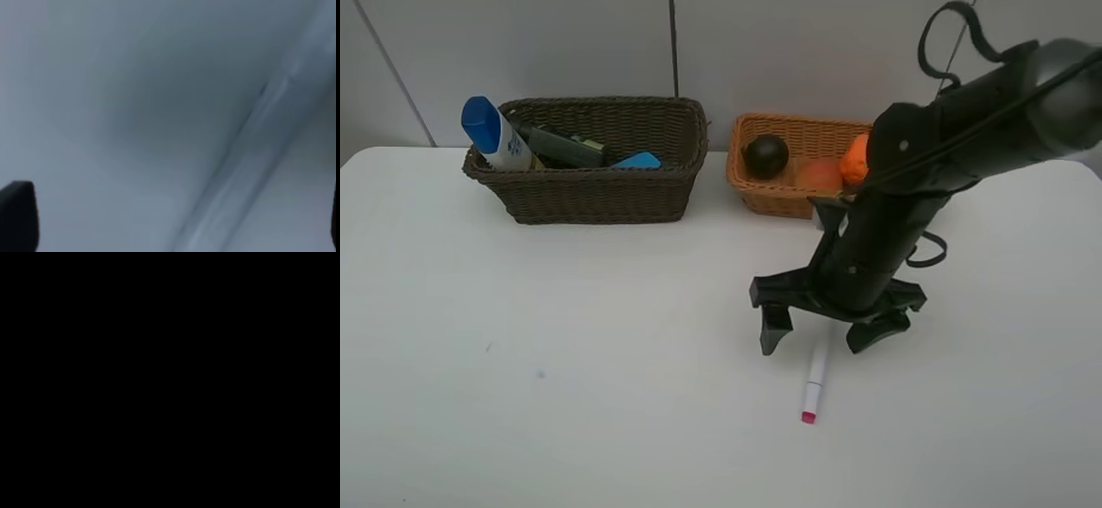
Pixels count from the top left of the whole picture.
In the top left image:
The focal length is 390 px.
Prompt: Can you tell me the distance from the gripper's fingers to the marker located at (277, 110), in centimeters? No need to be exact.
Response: 4

